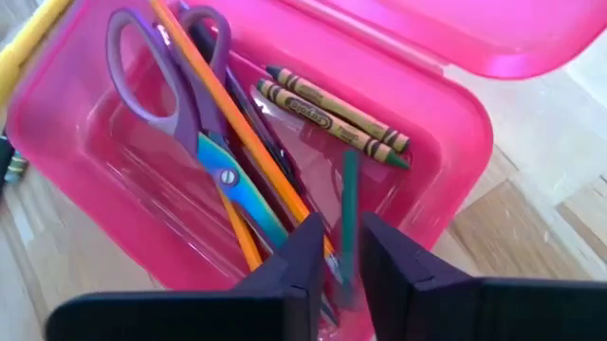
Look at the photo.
Input: Relative to the camera, is the surface at (69, 156) nearer than the pink supply box @ (455, 162)?
Output: No
Input: depth from camera for the surface at (408, 88)
Output: Somewhere near 15.6 cm.
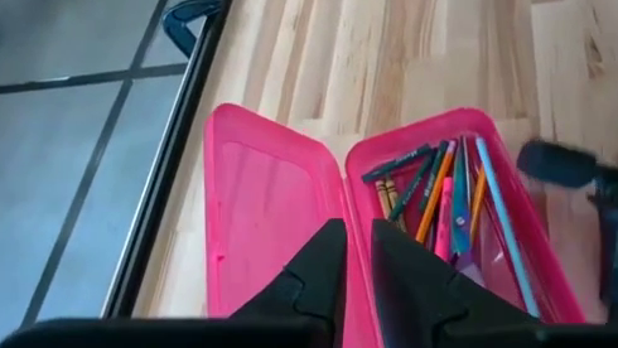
Input: Relative to the camera, is the surface at (143, 25) nearer than the surface at (46, 182)?
Output: No
Input: depth from camera for the surface at (396, 105)
Output: Somewhere near 45.0 cm.
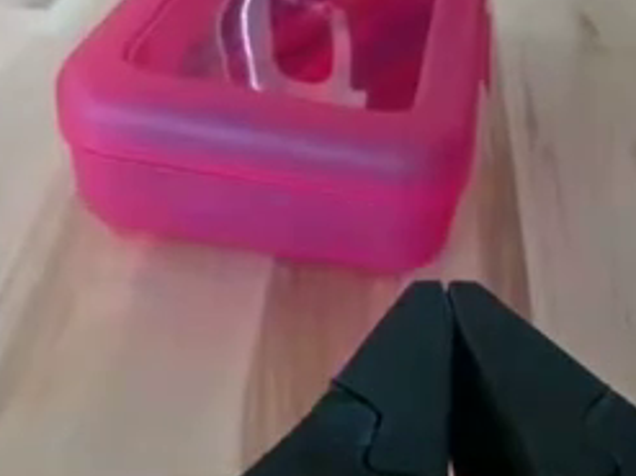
Input: Relative to the camera, is the surface at (323, 214) nearer than the lid @ (320, 3)?
Output: Yes
Input: depth from camera for the surface at (178, 302)
Output: Somewhere near 28.0 cm.
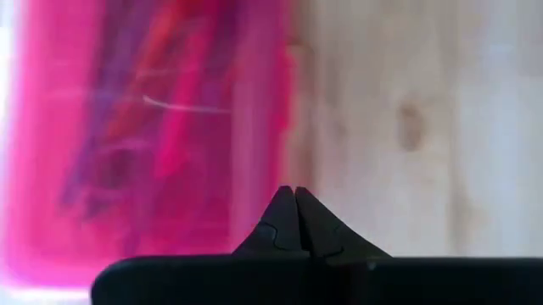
Input: Relative to the camera, is the pink box wall @ (255, 127) nearer than the surface at (330, 231)?
Output: No
Input: depth from camera for the surface at (439, 230)
Output: Somewhere near 19.0 cm.
